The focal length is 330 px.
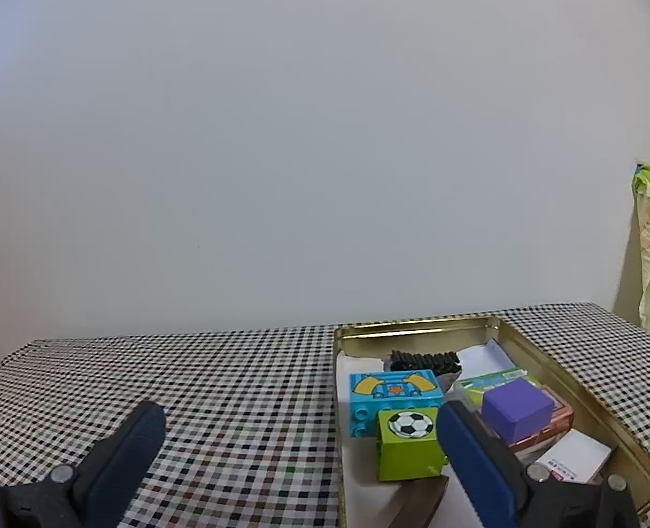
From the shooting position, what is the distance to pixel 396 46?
0.39 m

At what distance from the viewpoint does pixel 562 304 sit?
18.62 inches

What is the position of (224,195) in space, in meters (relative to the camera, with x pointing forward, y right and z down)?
(0.439, -0.138, -0.097)

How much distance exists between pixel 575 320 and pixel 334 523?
46.7 centimetres

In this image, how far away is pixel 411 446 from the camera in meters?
0.15

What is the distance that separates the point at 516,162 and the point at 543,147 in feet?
0.22

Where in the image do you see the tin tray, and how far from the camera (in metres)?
(565,382), 0.198 metres

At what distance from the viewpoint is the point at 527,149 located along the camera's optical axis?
1.381 feet

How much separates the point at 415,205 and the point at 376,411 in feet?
1.06

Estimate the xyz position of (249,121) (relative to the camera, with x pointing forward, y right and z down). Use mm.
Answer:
(415, -99, -198)

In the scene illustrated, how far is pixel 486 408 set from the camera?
17.4cm

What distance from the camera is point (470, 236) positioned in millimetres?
454

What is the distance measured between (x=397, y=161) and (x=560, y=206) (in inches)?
11.51

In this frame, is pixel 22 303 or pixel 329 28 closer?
pixel 329 28

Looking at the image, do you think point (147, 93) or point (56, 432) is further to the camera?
point (147, 93)

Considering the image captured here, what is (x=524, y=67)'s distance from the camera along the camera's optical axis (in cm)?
38.7

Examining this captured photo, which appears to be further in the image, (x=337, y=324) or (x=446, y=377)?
(x=337, y=324)

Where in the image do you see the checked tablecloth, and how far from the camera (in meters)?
(213, 425), 0.250 meters

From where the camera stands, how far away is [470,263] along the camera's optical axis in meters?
0.46
